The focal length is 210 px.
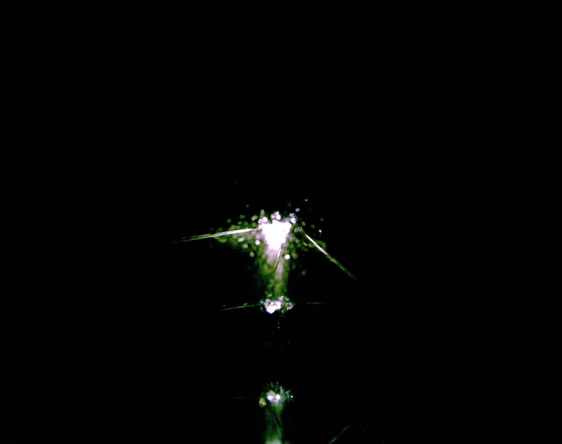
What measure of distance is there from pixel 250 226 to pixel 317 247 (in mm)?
19886

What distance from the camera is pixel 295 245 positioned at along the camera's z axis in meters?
13.8

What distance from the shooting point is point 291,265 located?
23.8 feet

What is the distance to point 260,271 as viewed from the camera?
6.61m

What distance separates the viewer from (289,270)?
21.9ft

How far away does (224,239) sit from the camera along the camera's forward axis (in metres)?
19.0

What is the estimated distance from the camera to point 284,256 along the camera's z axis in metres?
9.02

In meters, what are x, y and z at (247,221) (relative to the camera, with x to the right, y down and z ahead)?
(-5.46, 0.17, 31.09)

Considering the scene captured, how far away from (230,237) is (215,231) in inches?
1704

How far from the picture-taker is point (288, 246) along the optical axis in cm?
1306

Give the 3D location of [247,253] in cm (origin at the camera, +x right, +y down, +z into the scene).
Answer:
(-175, 154, 992)

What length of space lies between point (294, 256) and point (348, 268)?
11.5ft

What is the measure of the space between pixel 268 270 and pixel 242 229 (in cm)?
2481

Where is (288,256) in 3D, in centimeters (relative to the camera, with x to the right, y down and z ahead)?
(15, 155, 933)

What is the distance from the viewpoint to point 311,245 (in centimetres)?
1358

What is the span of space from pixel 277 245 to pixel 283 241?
10.6ft

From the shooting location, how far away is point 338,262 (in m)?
7.45
